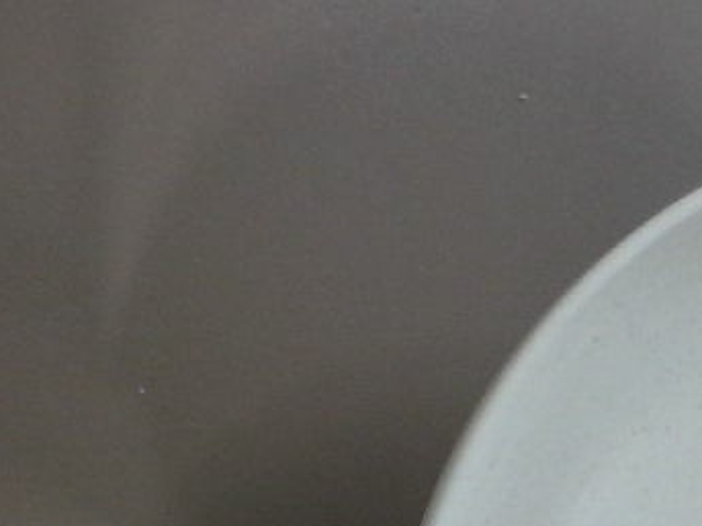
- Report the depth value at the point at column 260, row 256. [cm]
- 22.9 cm
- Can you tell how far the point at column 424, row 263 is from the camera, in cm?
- 24.4 cm
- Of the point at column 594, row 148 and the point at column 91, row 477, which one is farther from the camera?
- The point at column 594, row 148
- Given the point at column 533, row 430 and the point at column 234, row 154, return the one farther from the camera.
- The point at column 234, row 154
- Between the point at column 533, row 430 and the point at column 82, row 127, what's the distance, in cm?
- 12.1 cm
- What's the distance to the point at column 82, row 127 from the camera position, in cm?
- 21.7 cm
